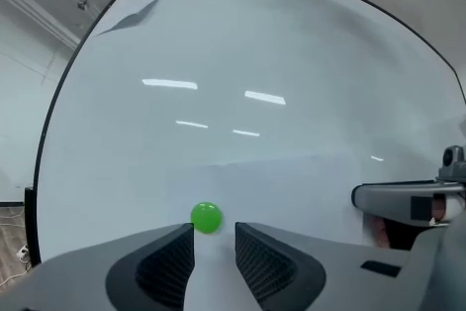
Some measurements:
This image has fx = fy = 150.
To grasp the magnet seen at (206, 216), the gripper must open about 0.03m.
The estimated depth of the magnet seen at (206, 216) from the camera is 0.14m.
